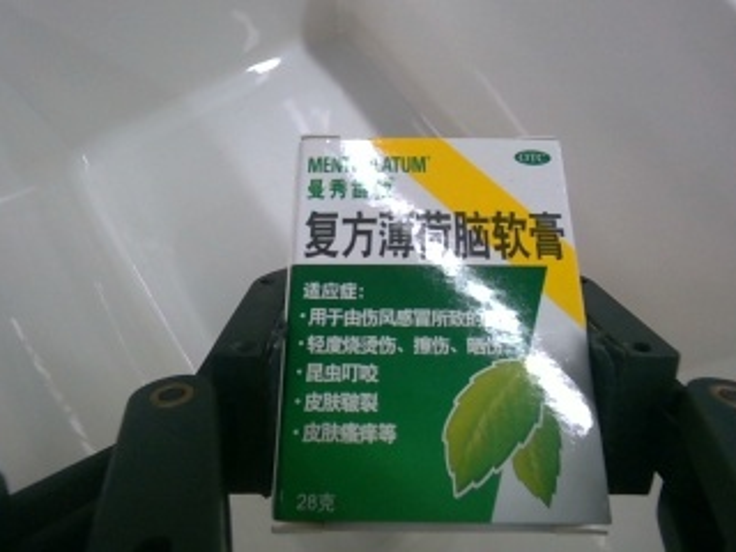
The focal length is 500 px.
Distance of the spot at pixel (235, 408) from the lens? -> about 7.4cm
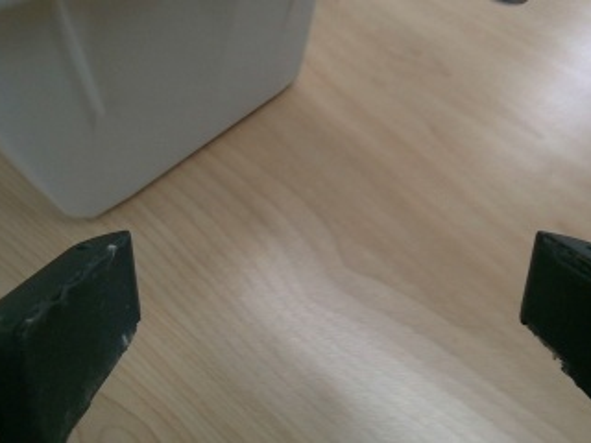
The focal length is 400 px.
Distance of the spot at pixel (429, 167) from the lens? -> about 23.6cm
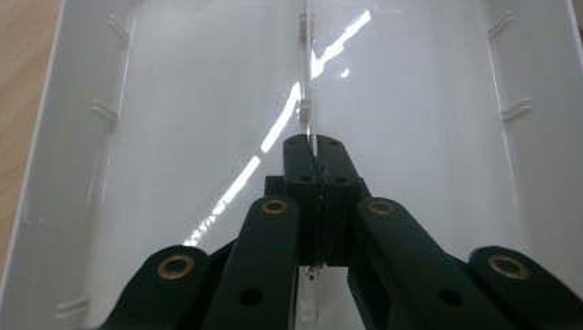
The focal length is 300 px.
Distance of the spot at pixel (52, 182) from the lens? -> about 12.2cm
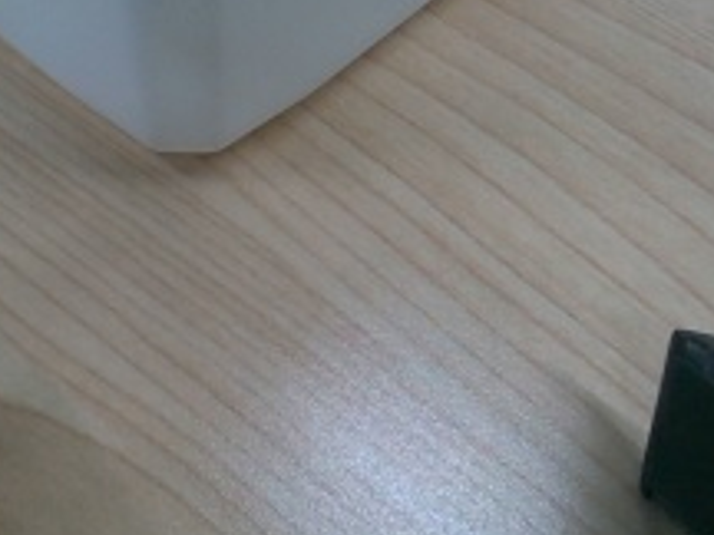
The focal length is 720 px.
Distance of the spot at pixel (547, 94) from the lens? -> about 13.9cm
